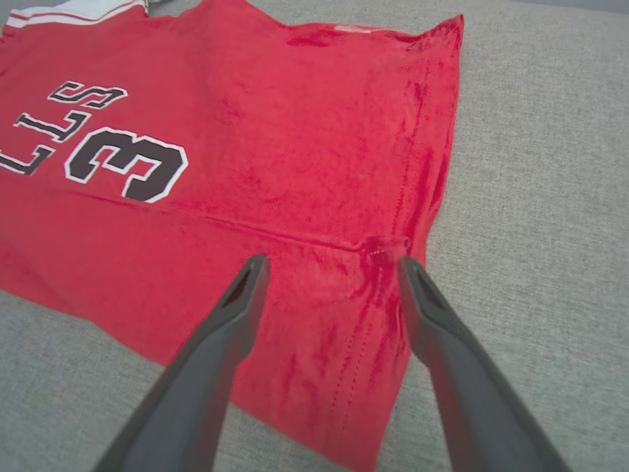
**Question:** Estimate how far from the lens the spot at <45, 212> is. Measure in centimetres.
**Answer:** 17.8

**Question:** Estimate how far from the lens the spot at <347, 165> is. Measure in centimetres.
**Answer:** 17.5

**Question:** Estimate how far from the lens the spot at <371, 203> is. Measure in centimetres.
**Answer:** 16.2

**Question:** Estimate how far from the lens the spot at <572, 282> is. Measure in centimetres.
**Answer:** 13.9

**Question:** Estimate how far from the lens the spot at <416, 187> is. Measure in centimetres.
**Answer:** 16.0

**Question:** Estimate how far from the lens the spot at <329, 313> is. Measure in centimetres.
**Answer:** 14.0

